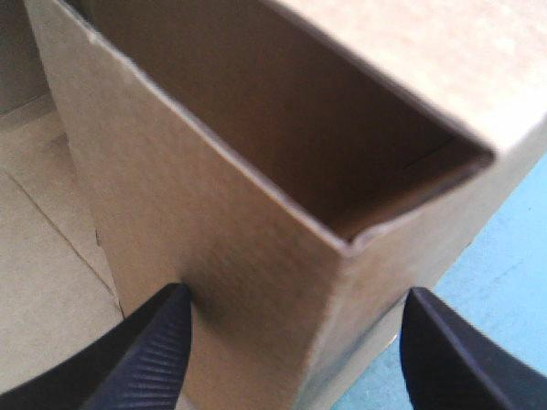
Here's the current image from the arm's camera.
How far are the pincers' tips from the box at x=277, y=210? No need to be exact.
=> 6 centimetres
